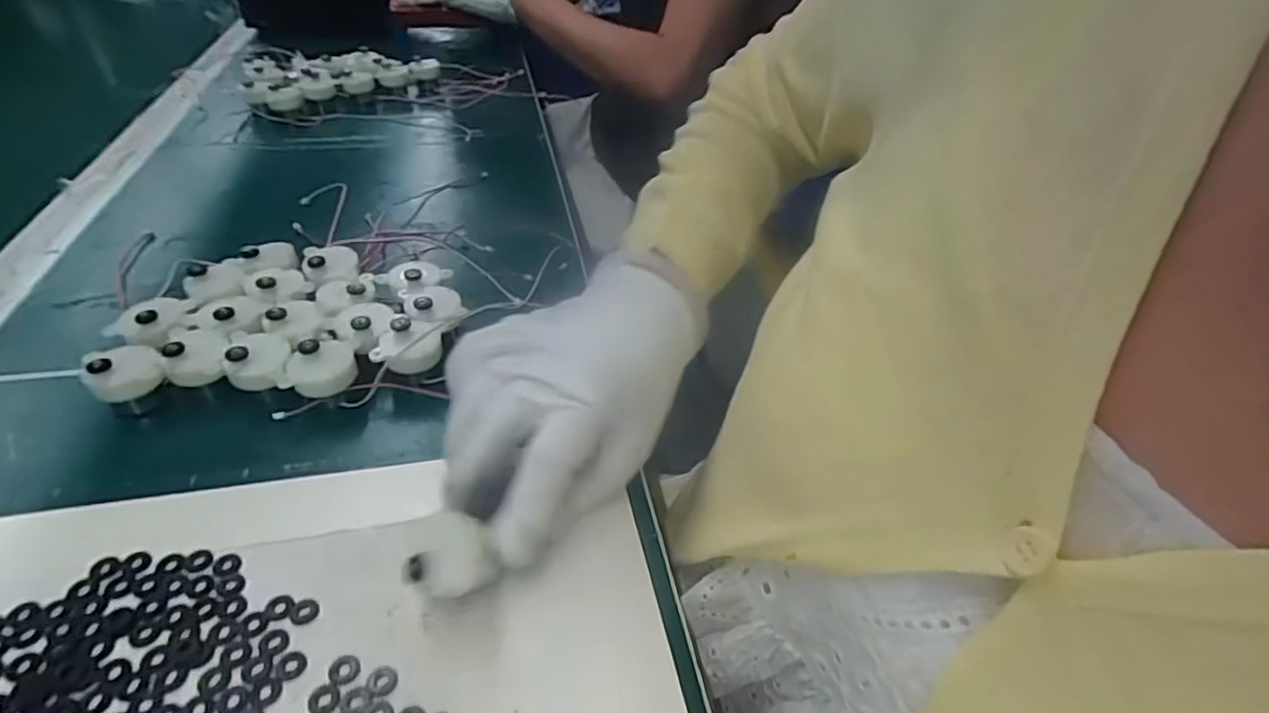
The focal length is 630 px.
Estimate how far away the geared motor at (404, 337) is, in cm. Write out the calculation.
Opposite edges: (368, 354), (442, 354)
Real size ≈ 4.1 cm
Size in pixels = 442 - 368 = 74 px
Distance = focal length · real size / size in pixels = 630 · 4.1 / 74 = 34.9 cm
